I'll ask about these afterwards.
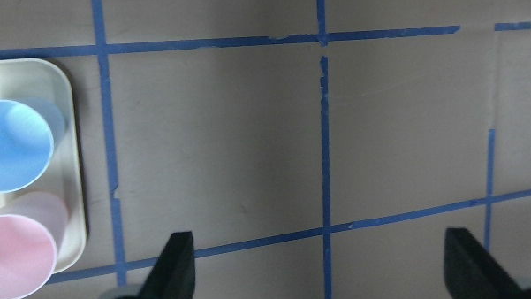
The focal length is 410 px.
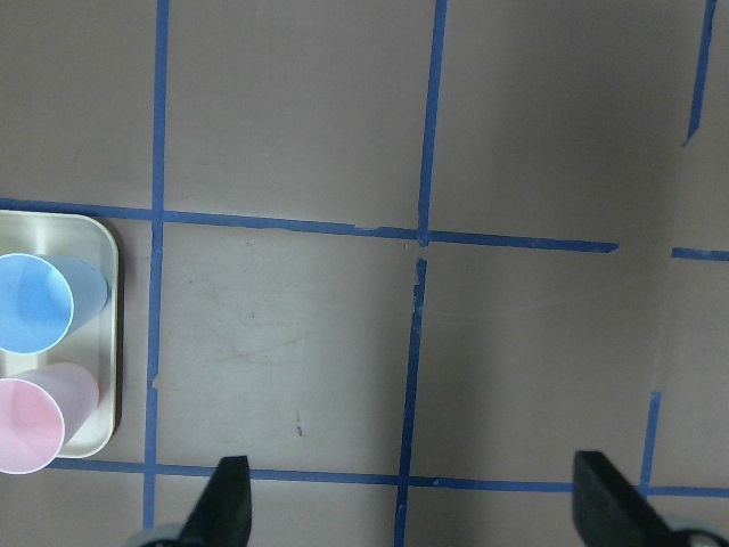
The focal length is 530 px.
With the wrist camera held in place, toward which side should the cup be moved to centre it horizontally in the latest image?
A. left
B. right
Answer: B. right
